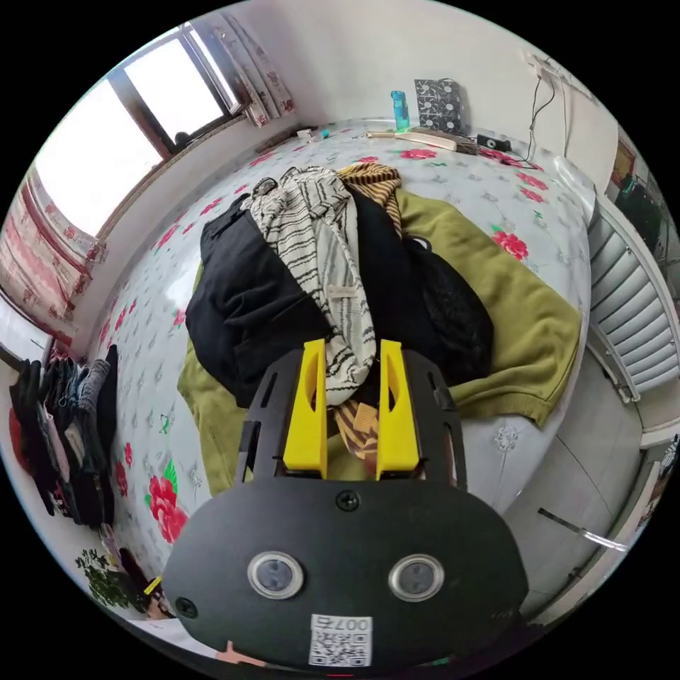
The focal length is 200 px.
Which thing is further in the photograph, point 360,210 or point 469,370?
point 360,210

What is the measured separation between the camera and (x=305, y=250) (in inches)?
9.98

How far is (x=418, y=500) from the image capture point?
0.141ft

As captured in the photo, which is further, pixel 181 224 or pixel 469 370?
pixel 181 224

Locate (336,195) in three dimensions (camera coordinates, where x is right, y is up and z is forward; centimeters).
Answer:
(-0.9, 25.8, 28.1)

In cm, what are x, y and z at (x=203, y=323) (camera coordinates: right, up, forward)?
(-23.2, 4.1, 28.6)

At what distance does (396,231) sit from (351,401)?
0.255m

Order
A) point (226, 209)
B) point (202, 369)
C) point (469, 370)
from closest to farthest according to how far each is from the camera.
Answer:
point (469, 370), point (202, 369), point (226, 209)

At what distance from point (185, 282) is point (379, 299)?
0.595 m

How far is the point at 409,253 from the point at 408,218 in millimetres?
108

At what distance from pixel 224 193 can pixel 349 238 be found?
3.295 ft

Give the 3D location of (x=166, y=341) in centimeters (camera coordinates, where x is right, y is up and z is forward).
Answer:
(-46.3, 1.7, 40.6)

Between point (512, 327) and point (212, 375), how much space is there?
0.438 m

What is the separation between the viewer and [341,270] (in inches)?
9.37

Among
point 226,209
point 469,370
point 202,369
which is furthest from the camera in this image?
point 226,209

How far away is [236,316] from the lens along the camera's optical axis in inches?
10.26

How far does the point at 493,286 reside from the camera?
23.3cm

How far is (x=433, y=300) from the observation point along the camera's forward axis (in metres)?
0.233

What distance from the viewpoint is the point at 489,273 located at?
0.240 m

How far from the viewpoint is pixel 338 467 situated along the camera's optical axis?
20.7 centimetres

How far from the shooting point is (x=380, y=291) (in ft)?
0.779

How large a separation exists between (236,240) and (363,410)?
1.234 feet

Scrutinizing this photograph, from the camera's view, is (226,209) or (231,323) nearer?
(231,323)
